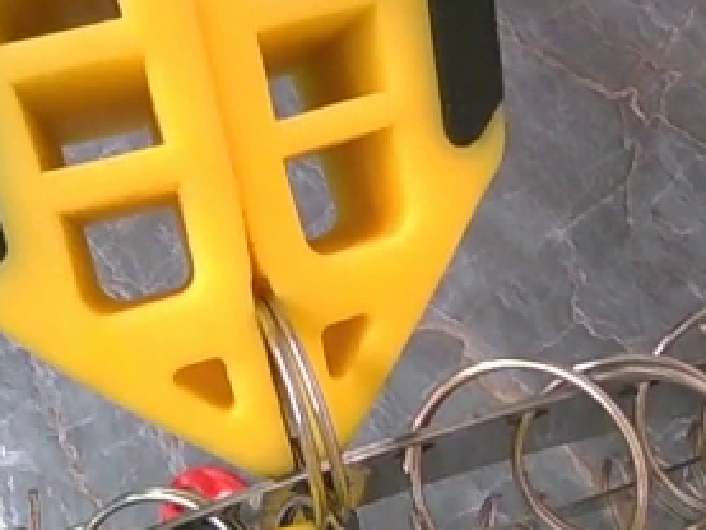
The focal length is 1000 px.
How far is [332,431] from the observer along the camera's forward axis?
0.316 feet

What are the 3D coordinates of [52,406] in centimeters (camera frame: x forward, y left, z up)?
(26.5, 7.9, -3.7)

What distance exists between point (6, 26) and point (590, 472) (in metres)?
0.20

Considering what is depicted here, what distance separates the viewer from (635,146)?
0.29 meters

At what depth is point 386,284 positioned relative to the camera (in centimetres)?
9.6

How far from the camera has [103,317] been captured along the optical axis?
88mm

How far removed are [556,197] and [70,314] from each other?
21.4 cm

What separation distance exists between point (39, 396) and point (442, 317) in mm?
109

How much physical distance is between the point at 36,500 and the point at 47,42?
0.651 ft

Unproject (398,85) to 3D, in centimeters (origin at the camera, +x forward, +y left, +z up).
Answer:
(9.1, -0.4, 1.7)

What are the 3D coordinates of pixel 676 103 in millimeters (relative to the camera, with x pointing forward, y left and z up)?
(295, -97, 49)

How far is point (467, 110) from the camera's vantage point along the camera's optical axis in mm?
93

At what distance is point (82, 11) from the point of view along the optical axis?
9.2 cm

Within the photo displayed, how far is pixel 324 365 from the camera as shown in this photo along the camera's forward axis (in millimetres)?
98

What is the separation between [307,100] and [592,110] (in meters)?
0.21

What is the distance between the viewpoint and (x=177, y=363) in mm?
91

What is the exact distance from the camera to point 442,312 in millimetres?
270

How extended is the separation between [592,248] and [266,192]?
0.20m
